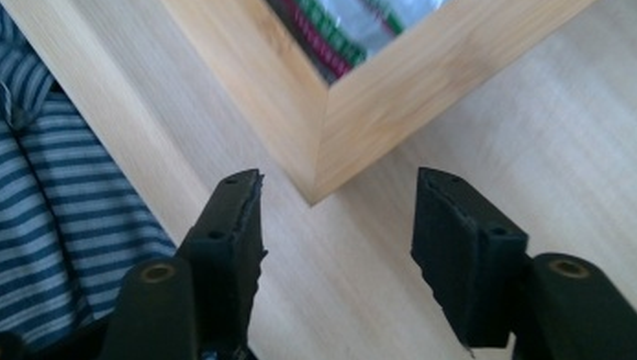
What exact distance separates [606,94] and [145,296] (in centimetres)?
21.4

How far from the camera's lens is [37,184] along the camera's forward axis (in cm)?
21.7

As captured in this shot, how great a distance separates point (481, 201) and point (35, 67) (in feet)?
0.850

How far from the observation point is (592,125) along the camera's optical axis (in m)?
0.191

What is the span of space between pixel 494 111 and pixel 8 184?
0.256 m

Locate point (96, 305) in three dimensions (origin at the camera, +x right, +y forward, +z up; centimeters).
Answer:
(-13.1, 23.2, -7.4)

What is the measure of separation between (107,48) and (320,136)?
0.150 metres

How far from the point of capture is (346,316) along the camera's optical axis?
204mm

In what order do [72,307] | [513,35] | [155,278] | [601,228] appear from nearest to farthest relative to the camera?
[155,278], [513,35], [601,228], [72,307]

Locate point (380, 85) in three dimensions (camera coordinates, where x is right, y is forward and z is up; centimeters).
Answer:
(1.7, 11.1, 2.6)

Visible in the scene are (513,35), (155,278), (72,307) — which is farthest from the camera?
(72,307)

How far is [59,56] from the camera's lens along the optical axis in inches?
7.96

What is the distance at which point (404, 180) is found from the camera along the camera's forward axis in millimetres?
197

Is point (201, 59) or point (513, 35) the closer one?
point (513, 35)

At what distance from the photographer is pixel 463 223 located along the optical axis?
0.077m

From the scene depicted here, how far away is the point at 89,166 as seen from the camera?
9.09 inches

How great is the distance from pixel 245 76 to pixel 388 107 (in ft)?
0.140

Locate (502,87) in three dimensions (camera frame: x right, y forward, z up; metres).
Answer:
(0.087, 0.192, 0.044)

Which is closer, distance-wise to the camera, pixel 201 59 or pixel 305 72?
pixel 305 72

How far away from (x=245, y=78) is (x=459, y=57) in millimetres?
60

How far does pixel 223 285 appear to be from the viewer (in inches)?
2.83

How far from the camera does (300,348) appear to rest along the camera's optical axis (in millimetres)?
206

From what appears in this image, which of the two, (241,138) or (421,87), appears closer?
(421,87)
